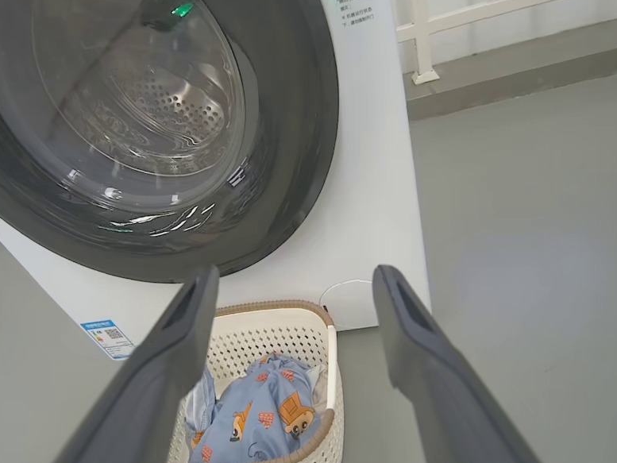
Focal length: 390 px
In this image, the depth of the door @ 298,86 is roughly 340 millimeters.
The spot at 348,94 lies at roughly 386 millimeters from the camera.
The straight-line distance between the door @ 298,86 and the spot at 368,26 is 83 millimeters.
